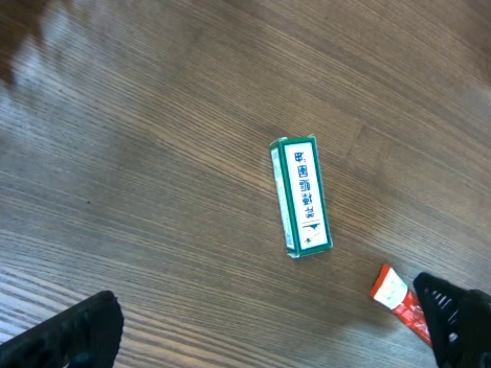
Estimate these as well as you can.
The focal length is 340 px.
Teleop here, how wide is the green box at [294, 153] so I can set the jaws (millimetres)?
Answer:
Approximately 36 mm.
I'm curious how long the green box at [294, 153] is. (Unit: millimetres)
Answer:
Approximately 93 mm.
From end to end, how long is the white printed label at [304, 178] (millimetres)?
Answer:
Approximately 84 mm.
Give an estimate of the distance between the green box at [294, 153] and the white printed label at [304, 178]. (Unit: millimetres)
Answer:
Approximately 21 mm.
